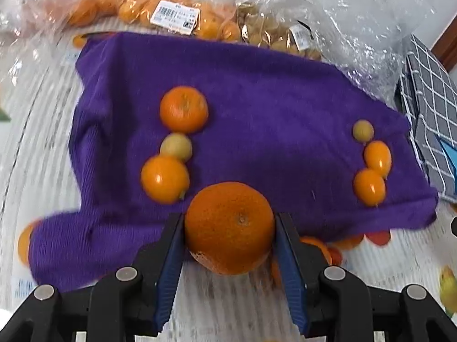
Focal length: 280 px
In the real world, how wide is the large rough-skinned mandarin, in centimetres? about 3.6 cm
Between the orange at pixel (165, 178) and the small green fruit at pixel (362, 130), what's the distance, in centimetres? about 23.0 cm
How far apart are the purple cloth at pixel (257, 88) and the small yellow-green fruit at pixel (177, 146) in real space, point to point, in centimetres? about 14.2 cm
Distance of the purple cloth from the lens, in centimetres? about 31.2 cm
